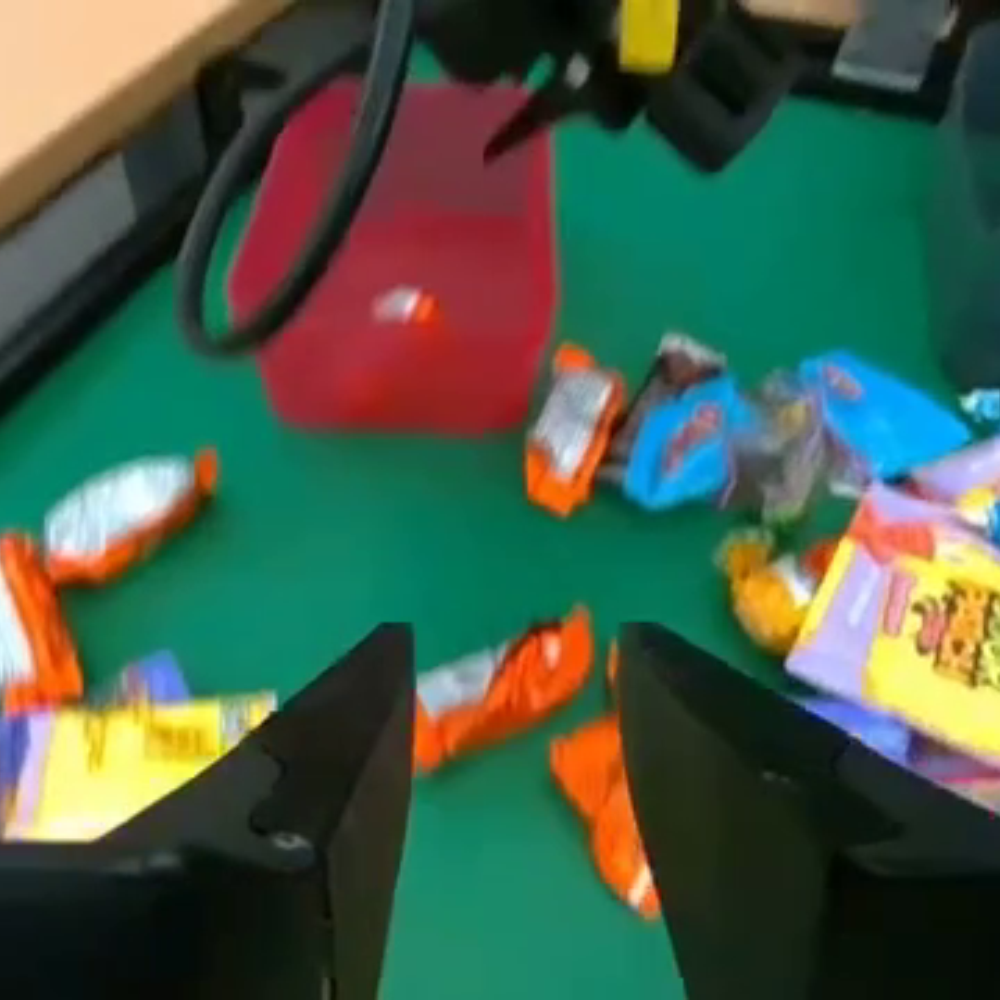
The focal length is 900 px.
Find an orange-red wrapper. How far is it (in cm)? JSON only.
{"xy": [490, 693], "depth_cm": 28.8}
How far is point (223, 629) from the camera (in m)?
0.327
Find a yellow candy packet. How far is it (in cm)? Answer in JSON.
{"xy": [112, 759], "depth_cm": 27.5}
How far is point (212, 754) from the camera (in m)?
0.279
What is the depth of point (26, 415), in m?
0.398
